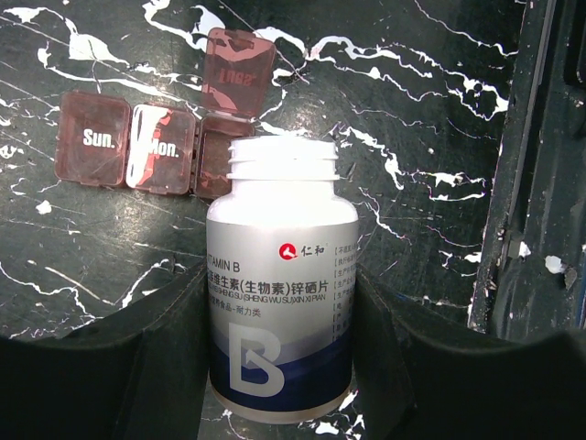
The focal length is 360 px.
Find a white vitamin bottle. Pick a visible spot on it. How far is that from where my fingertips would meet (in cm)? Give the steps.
Where the fingertips would meet: at (281, 266), depth ≈ 14.9 cm
White vitamin bottle: at (284, 234), depth ≈ 9.8 cm
Ahead = object depth - fingertip depth = 9.8 - 14.9 = -5.1 cm
Right of the fingertips ≈ 0.1 cm
Down from the fingertips ≈ -1.5 cm
Distance = √(ahead² + right² + down²) = √((-5.1)² + 0.1² + (-1.5)²) = 5.3 cm
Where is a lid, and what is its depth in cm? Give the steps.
Pixel: (239, 57)
Opposite edges: (204, 67), (269, 78)
Size in the image = √((269 - 204)² + (78 - 67)²) = 66 px
True size ≈ 2.9 cm
Depth = focal length × true size / size in the image = 360 × 2.9 / 66 = 15.8 cm
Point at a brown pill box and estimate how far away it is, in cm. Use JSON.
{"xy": [151, 147], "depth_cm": 16.1}
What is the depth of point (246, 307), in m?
0.10
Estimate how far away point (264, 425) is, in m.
0.20
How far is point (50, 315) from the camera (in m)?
0.17
